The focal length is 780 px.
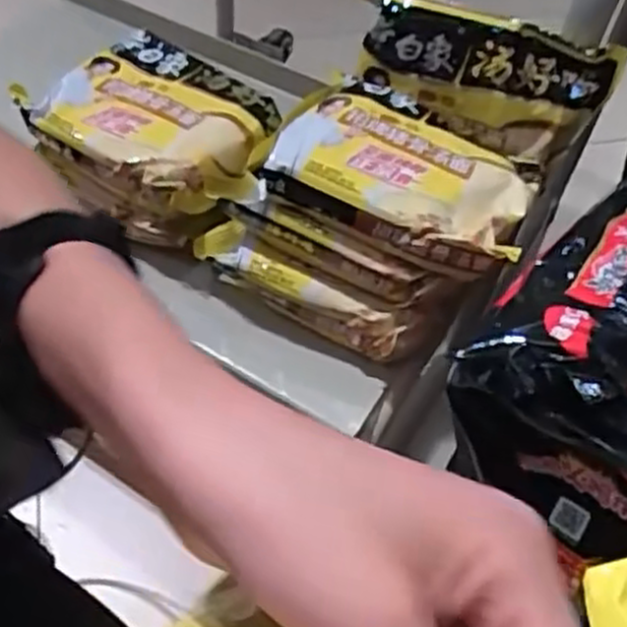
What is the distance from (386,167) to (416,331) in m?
0.103

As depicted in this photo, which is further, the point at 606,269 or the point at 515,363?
the point at 606,269

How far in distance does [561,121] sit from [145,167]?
265 millimetres

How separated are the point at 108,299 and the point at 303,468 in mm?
85

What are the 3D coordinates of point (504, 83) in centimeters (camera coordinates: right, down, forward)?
(12.2, -14.9, 51.4)

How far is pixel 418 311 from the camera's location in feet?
1.562

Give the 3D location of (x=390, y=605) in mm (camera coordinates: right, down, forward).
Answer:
(15, 57, 158)

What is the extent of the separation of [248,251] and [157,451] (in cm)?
32.2

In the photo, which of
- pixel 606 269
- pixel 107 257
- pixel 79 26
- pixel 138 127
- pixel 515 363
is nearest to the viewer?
pixel 107 257

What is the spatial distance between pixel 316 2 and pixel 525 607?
4.466 ft

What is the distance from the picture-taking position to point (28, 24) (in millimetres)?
1504

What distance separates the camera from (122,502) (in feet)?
2.423

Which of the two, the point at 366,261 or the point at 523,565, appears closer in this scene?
the point at 523,565

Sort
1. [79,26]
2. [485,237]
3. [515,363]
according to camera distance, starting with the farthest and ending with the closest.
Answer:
1. [79,26]
2. [485,237]
3. [515,363]

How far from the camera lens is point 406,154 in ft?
1.533

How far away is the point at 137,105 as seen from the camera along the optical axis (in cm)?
53.5

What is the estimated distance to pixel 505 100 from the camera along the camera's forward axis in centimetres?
51.5

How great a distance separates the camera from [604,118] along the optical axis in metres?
1.054

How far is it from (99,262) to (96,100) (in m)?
0.335

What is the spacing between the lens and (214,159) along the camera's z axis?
505 millimetres

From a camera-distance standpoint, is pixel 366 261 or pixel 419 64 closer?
pixel 366 261

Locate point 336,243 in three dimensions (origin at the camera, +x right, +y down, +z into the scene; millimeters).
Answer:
(13, -41, 462)

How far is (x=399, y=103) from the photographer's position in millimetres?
506
